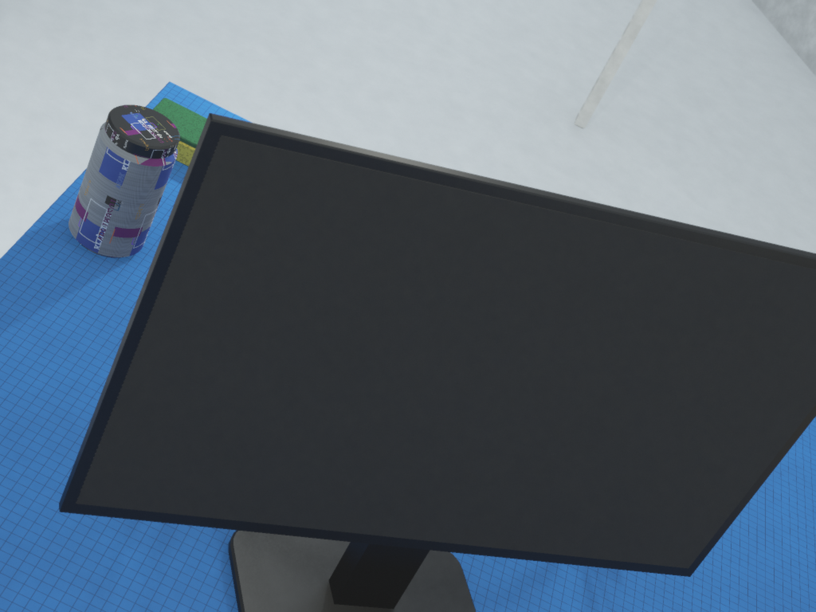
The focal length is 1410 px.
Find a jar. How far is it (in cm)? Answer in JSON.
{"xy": [124, 181], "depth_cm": 135.8}
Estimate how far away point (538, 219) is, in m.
0.929
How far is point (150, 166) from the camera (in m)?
1.353
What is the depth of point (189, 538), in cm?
117.4
